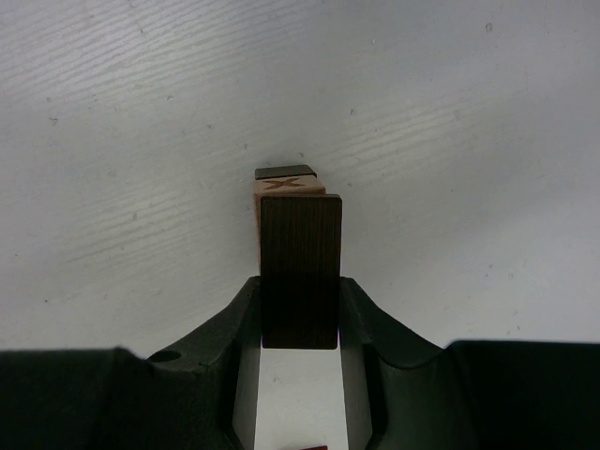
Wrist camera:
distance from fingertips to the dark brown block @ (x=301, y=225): 26 millimetres.
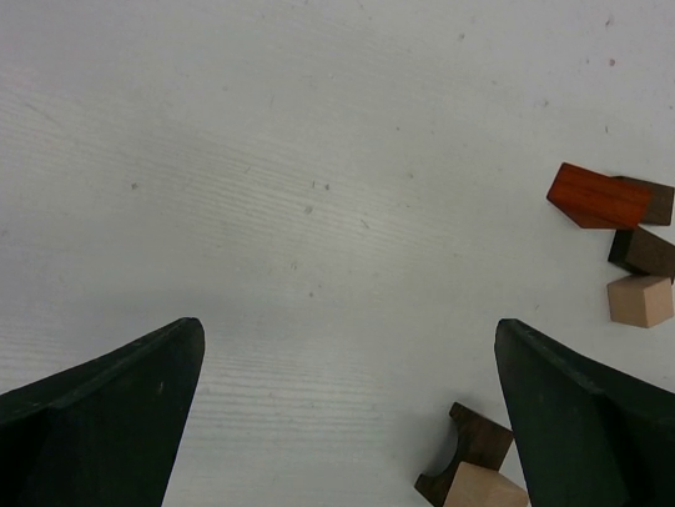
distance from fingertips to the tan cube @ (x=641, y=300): 275 millimetres.
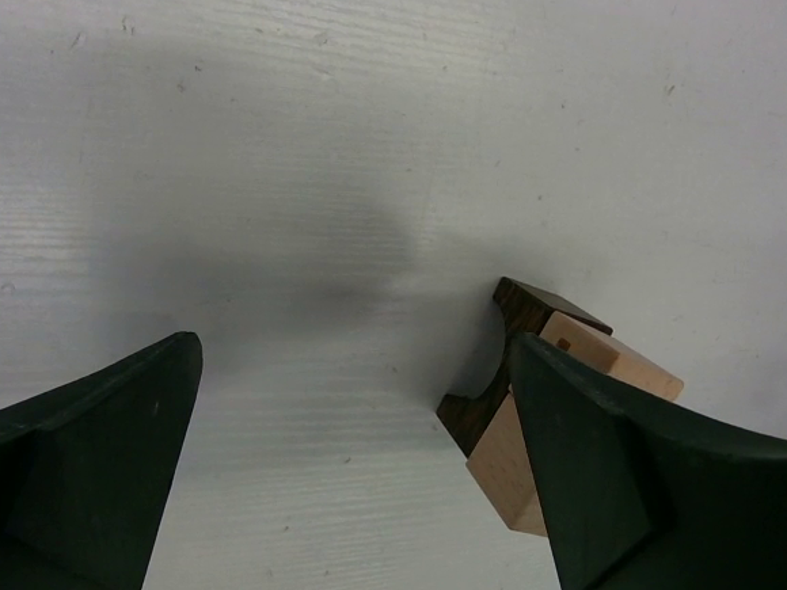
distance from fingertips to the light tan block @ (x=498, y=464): 59 millimetres.
